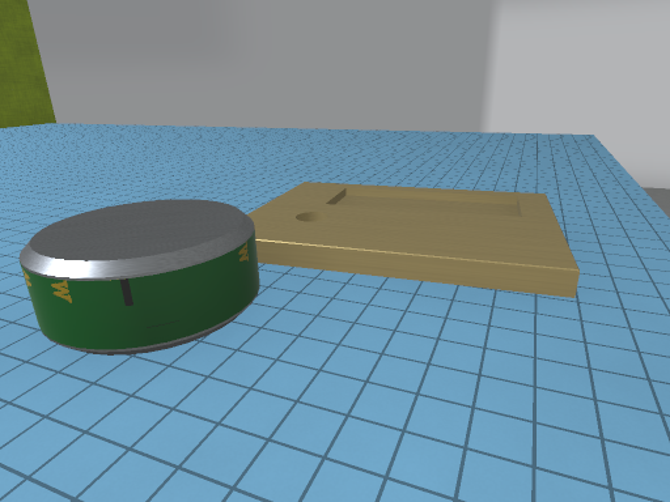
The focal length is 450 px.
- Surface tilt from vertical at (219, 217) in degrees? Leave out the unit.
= 90
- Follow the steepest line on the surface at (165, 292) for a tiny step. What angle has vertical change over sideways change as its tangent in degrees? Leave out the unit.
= 90
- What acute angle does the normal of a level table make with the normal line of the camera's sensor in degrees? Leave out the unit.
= 69
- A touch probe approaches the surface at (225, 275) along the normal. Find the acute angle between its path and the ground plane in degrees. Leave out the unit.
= 0
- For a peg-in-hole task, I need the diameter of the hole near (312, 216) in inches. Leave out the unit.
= 0.8
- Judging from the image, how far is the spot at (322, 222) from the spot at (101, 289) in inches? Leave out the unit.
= 5.1
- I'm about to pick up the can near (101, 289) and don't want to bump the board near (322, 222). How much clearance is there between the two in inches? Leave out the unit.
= 0.3
